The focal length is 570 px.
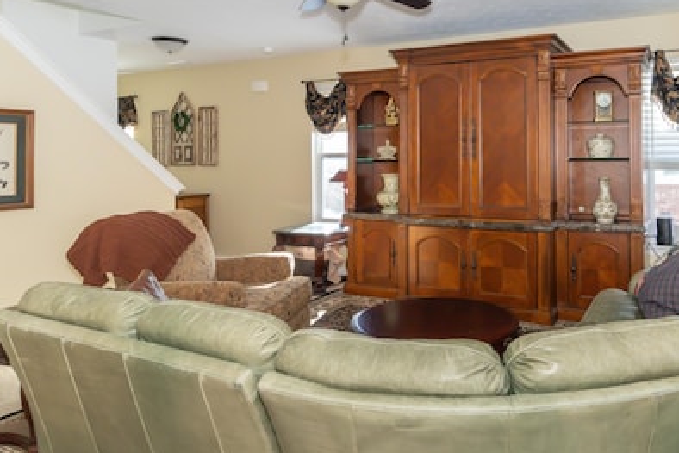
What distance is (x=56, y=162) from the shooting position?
14.5 feet

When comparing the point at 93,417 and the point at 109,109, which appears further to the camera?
the point at 109,109

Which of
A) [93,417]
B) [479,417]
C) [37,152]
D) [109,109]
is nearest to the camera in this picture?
[479,417]

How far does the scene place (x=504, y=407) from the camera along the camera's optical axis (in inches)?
52.6

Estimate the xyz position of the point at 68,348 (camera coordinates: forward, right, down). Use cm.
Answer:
(201, -89, 40)

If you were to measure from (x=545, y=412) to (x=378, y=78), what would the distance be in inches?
175

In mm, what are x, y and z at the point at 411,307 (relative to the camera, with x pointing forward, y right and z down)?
(3555, 451, 497)

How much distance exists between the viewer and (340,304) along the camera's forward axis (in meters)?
5.19

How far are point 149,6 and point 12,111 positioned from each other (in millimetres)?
1260

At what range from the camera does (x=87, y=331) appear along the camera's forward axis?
2.00 m

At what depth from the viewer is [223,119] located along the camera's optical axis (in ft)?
23.5

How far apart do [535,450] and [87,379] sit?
4.78 ft

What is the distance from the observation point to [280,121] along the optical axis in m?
6.75

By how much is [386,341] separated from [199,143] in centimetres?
629

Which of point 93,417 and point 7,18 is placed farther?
point 7,18

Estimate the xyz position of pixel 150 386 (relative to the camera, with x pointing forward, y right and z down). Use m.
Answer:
(1.81, -0.56, 0.48)

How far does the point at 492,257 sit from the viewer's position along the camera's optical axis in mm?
4745

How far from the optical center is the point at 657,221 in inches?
173

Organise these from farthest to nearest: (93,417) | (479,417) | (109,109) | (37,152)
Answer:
(109,109)
(37,152)
(93,417)
(479,417)

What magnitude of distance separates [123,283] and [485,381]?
293cm

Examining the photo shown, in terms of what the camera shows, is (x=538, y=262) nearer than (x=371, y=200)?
Yes

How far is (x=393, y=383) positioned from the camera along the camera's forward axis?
4.69ft

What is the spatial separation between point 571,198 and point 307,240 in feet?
8.35
